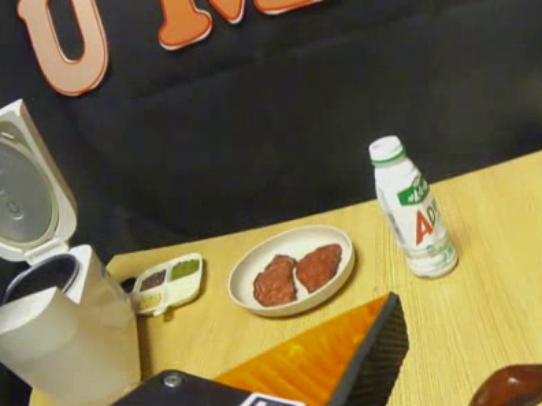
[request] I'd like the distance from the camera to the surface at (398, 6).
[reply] 628 millimeters.
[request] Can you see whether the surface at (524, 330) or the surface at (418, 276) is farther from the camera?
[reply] The surface at (418, 276).
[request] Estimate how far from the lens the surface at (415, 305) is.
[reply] 479 millimeters.
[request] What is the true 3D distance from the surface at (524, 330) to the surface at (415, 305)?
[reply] 139 millimeters.
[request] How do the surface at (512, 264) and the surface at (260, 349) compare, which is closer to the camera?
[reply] The surface at (512, 264).
